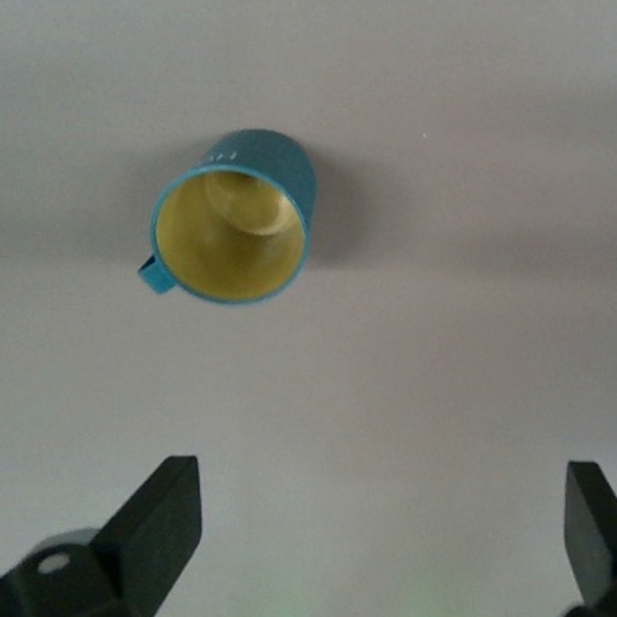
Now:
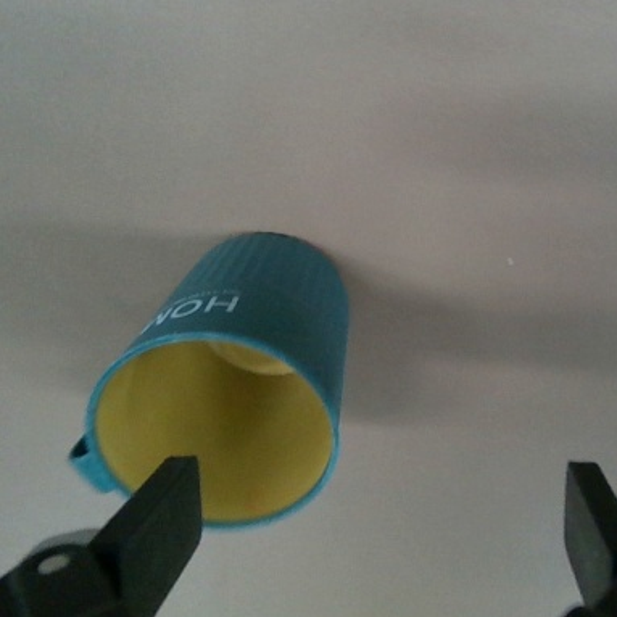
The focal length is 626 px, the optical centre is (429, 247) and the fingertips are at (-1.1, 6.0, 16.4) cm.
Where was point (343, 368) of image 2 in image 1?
[313, 203]
